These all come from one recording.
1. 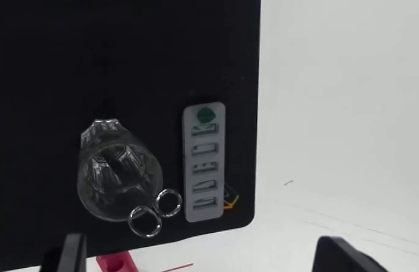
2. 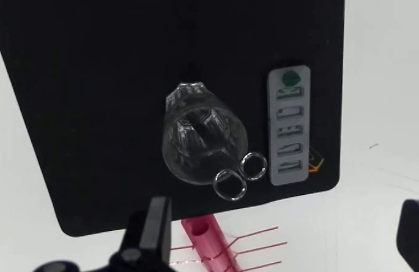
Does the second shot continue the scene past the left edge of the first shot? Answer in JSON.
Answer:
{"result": "yes"}
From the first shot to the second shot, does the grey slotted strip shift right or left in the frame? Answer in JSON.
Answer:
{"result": "right"}
